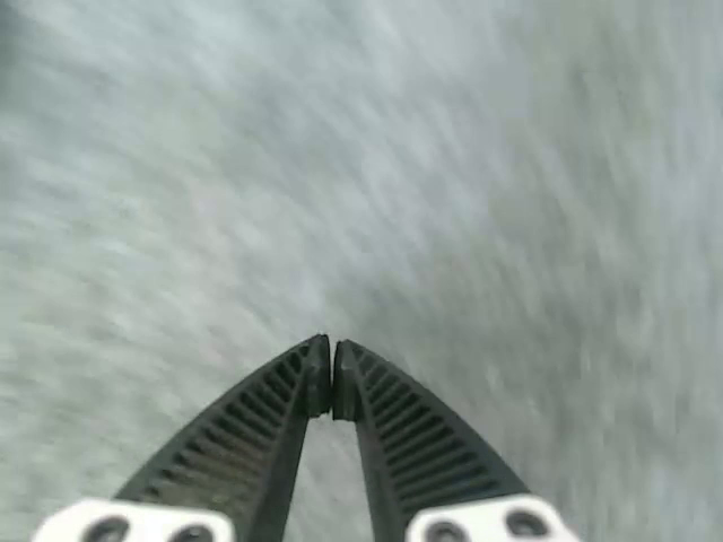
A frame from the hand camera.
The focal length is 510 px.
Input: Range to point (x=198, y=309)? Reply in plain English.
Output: Looks like 14.8 centimetres.
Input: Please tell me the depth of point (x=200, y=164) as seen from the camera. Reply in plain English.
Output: I'd say 14.6 centimetres.
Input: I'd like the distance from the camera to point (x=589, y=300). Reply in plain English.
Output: 16.6 centimetres or so.
